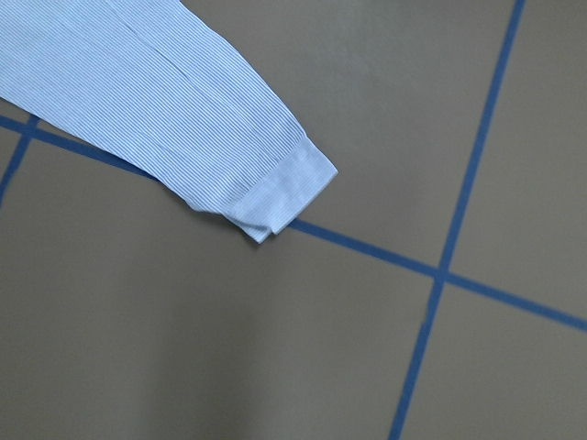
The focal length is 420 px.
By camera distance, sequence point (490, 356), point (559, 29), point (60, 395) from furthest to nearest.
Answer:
point (559, 29) → point (490, 356) → point (60, 395)

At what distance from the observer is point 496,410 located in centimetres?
37.6

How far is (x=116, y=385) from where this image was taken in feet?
1.19

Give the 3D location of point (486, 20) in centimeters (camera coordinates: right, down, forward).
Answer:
(19.1, -19.7, 42.1)

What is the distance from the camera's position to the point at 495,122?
0.41 meters

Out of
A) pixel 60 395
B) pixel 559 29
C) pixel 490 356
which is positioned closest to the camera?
pixel 60 395

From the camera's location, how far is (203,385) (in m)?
0.37

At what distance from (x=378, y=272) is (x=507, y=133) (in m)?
0.19

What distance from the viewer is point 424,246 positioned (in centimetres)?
39.0

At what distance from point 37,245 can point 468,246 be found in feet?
1.27

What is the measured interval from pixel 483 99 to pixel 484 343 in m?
0.23

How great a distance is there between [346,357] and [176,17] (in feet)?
1.16

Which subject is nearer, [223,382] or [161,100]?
[223,382]

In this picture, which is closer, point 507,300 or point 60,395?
point 60,395

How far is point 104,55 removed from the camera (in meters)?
0.40

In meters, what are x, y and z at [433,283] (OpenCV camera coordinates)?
(0.127, 0.059, 0.387)

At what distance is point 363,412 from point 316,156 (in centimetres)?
23.3

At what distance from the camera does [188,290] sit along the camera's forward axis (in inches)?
14.77

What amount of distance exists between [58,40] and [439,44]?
1.197 feet

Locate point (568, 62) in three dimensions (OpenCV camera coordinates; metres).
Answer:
(0.272, -0.155, 0.420)

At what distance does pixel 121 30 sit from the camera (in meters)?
0.40

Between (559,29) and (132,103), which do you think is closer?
(132,103)

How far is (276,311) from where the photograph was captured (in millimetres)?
377
